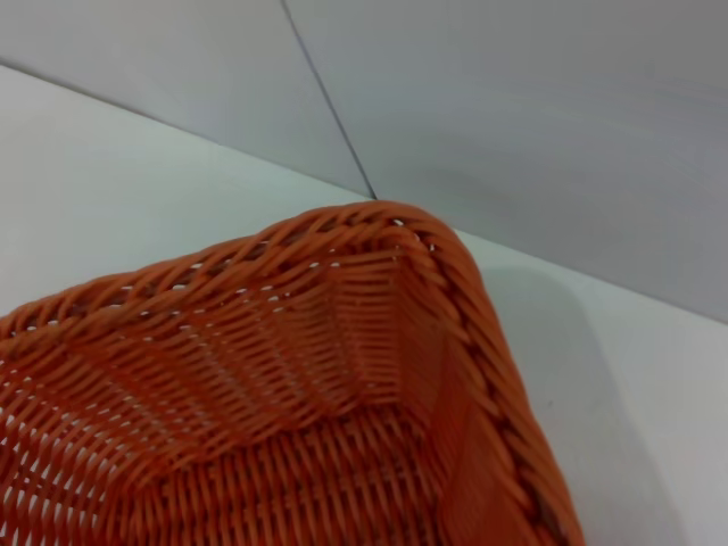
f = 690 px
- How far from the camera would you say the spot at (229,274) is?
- 216 mm
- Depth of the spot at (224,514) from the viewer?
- 265 mm
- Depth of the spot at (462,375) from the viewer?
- 197 mm
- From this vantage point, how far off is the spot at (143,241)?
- 370 mm
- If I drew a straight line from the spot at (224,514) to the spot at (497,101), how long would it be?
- 181 mm
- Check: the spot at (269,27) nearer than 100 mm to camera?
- No
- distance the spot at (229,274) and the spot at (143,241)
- 174 mm
